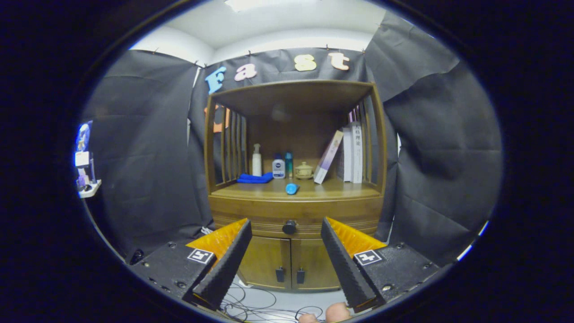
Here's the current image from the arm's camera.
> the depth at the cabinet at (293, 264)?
385mm
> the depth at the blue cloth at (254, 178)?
609mm
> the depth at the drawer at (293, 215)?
377mm
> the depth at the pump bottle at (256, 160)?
709mm
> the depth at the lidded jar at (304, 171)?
653mm
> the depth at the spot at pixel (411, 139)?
702mm
